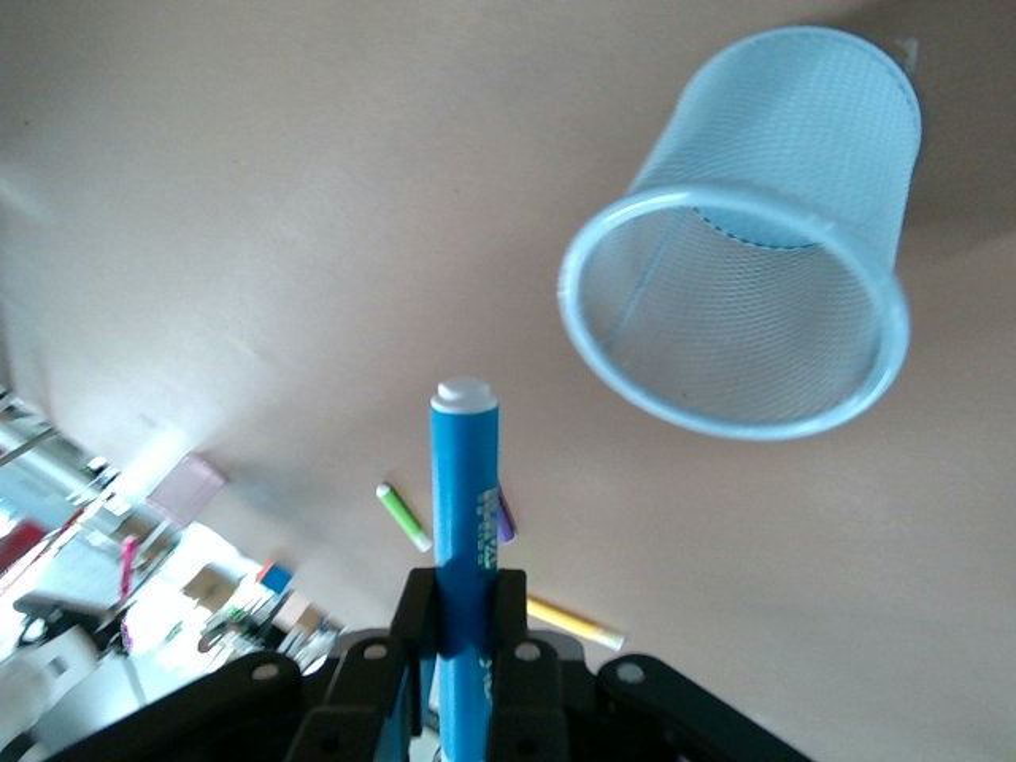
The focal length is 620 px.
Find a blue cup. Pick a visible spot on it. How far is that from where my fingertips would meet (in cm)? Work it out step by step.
Where the fingertips would meet: pixel (471, 607), depth ~ 16.4 cm
Blue cup: pixel (746, 269), depth ~ 23.3 cm
Forward = object depth - fingertip depth = 23.3 - 16.4 = 6.9 cm
Right of the fingertips ~ 10.0 cm
Down from the fingertips ~ -10.3 cm
Distance = sqrt(forward**2 + right**2 + down**2) = sqrt(6.9**2 + 10.0**2 + (-10.3)**2) = 15.9 cm
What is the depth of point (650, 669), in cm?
11.0
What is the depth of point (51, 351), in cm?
93.3
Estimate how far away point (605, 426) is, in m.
0.396
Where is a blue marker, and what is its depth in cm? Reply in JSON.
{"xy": [465, 508], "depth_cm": 13.5}
